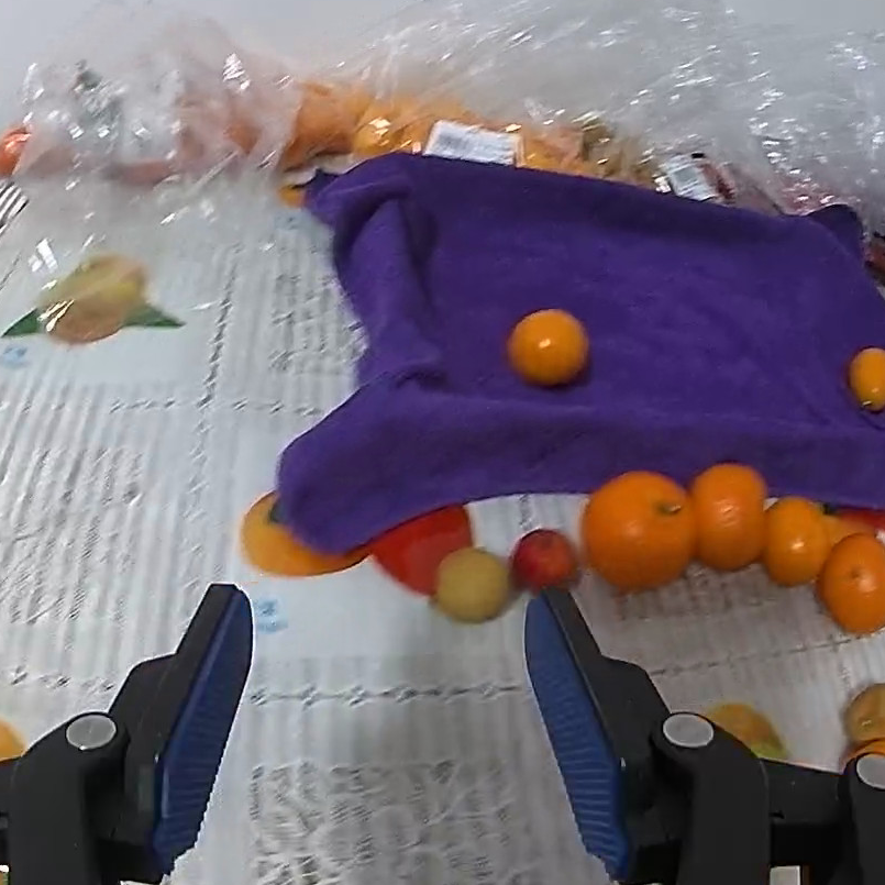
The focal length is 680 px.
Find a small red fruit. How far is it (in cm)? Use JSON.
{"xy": [545, 559], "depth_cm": 21.8}
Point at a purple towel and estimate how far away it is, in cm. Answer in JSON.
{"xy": [642, 317], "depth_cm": 34.2}
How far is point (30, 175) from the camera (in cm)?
28.7
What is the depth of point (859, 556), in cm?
21.4
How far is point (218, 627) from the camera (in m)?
0.101
